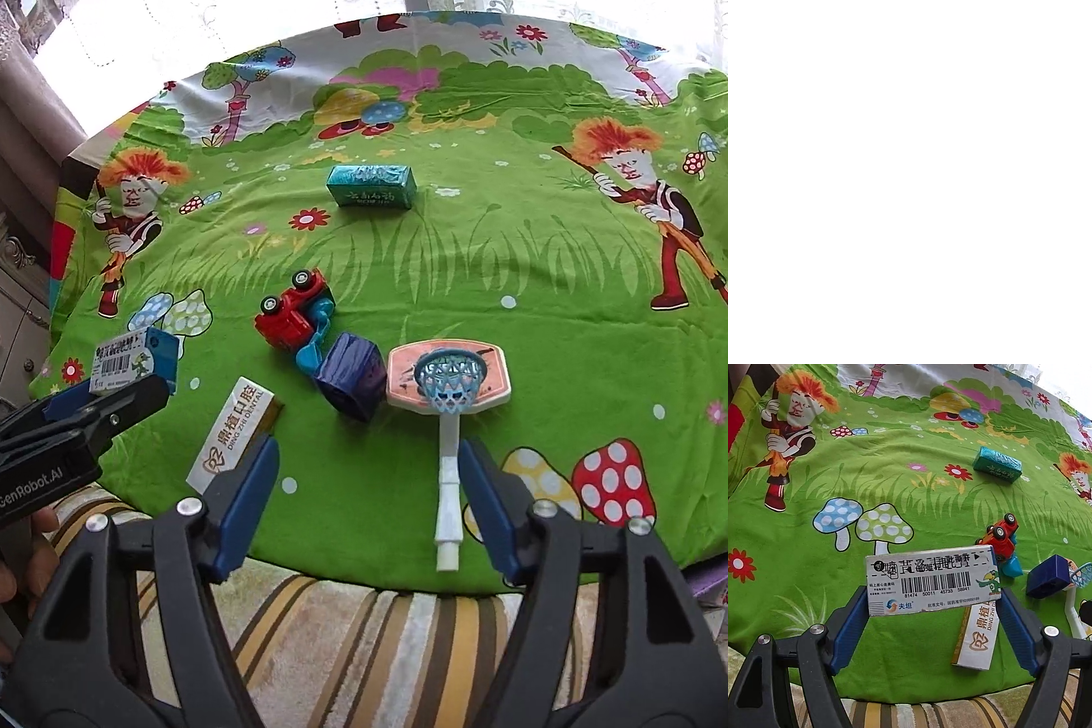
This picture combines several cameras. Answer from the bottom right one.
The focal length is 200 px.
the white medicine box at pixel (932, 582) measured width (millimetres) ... 33
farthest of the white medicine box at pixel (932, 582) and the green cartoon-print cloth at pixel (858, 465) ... green cartoon-print cloth
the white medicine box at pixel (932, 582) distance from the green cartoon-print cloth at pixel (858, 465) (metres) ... 0.204
